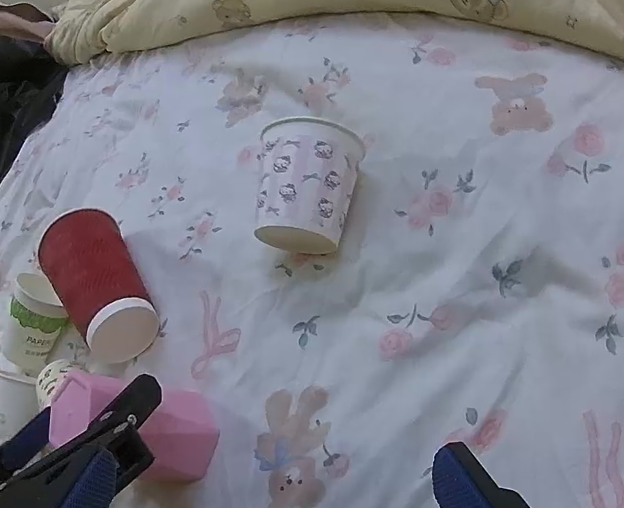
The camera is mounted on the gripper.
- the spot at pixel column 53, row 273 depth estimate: 12.3 inches
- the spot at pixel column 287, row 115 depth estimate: 14.2 inches
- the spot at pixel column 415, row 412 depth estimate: 7.9 inches
